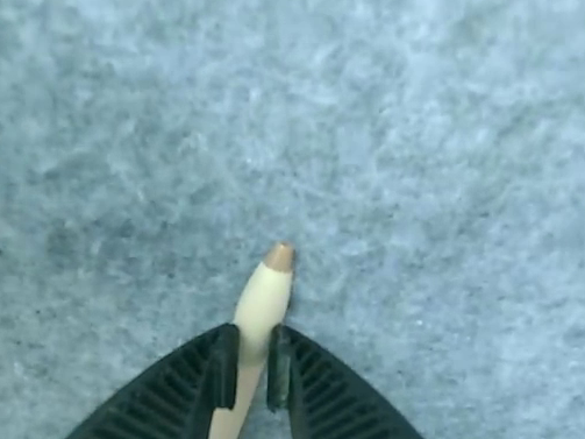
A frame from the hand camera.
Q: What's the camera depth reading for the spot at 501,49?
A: The spot at 501,49 sits about 10.0 cm away.
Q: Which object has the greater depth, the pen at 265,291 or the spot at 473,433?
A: I think the spot at 473,433.
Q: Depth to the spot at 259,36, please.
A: 9.8 cm.
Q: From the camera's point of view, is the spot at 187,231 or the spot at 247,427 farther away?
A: I think the spot at 247,427.
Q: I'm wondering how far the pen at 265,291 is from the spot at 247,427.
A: I get 4.4 cm.
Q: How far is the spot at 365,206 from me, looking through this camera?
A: Close to 11.2 cm.
